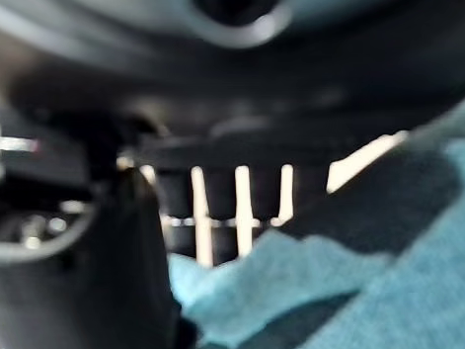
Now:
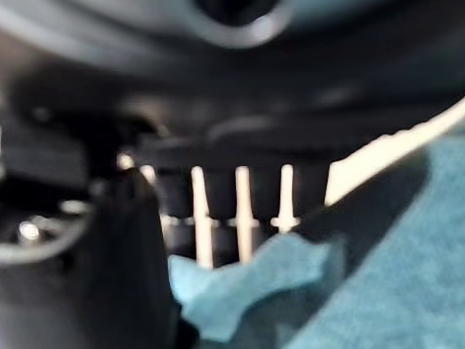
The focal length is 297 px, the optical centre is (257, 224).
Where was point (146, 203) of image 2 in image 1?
on the gripper
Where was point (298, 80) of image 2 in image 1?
on the gripper
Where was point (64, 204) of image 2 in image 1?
on the gripper
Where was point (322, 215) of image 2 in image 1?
on the gripper
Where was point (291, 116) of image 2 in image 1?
on the gripper
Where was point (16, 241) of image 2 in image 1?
on the gripper
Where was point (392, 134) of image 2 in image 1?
on the gripper
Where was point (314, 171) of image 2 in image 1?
on the gripper
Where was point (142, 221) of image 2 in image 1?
on the gripper
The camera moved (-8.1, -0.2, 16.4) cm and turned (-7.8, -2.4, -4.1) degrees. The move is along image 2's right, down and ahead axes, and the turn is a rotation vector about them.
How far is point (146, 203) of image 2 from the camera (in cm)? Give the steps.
Match in image 1: it moves with the camera, so can't triangulate
Depth by eye ~ 7.2 cm
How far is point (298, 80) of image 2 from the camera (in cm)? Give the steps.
Match in image 1: it moves with the camera, so can't triangulate
Depth by eye ~ 5.1 cm
